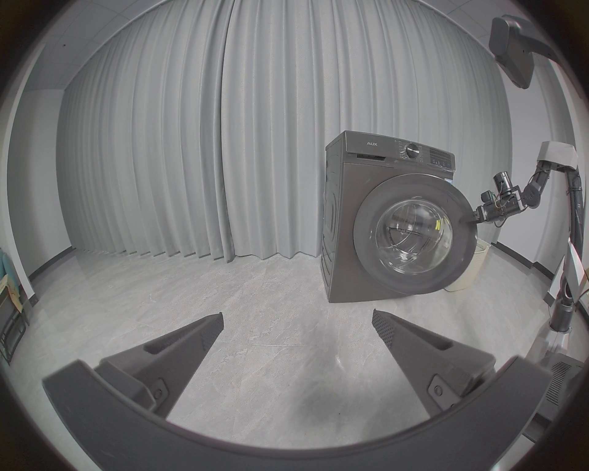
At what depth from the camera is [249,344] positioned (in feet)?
1.975

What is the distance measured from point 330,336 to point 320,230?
74.0cm

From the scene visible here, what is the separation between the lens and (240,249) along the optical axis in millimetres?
1279

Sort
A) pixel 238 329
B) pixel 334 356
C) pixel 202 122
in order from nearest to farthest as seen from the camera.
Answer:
pixel 334 356 < pixel 238 329 < pixel 202 122

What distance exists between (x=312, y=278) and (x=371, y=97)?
4.373 ft

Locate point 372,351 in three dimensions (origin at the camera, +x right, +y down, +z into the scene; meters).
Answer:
(0.338, 0.498, 0.546)

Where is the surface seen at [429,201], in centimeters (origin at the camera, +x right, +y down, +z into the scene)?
(63.6, -16.0, 59.6)

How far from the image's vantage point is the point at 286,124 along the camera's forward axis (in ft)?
2.961

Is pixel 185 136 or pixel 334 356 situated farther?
pixel 185 136

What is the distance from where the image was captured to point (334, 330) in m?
0.672

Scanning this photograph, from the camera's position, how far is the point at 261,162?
3.336 ft

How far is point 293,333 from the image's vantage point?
668 millimetres

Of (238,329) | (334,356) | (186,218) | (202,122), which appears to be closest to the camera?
(334,356)

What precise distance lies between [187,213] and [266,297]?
35.13 inches

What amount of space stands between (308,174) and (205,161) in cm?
73.0

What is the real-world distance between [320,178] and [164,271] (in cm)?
142.1

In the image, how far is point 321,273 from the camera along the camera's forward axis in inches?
43.23

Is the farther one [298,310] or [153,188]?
[153,188]

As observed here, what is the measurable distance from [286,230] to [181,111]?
1206 millimetres

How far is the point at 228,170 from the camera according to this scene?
1020 millimetres

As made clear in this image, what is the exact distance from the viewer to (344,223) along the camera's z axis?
64.5cm

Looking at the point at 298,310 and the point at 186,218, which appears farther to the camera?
the point at 186,218

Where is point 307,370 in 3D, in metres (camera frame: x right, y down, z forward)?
(0.053, 0.522, 0.498)
